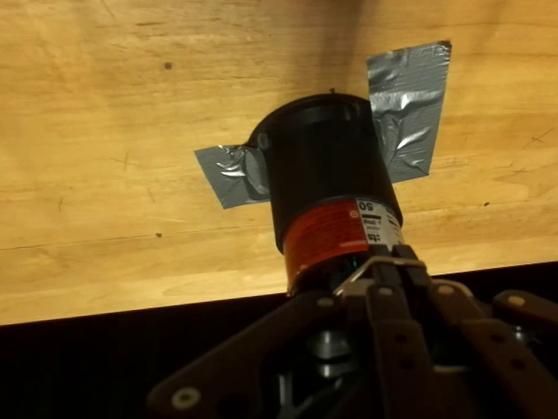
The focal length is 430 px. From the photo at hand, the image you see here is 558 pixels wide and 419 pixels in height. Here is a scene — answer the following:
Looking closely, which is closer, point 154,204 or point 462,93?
point 462,93

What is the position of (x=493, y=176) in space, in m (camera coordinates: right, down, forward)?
(0.183, -0.029, 0.350)

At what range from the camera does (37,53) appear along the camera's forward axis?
21.8cm

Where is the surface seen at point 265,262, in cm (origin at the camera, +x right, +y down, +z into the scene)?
(-1.3, 5.3, 42.8)

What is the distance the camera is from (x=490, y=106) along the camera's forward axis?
0.28 meters

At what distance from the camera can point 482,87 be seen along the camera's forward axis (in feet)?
0.87

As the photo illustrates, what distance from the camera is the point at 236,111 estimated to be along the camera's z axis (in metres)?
0.26

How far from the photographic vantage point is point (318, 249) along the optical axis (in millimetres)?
207

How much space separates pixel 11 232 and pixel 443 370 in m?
0.34

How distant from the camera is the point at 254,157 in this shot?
0.29 meters

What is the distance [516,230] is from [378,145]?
25.9 centimetres

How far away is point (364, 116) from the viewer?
0.26 meters

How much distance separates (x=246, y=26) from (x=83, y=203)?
0.607 feet

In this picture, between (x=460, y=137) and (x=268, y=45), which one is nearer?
(x=268, y=45)

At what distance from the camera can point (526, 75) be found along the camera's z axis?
260mm

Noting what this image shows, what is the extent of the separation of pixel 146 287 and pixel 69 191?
16.3 cm

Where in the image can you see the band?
(397, 262)

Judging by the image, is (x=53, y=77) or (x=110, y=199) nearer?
(x=53, y=77)
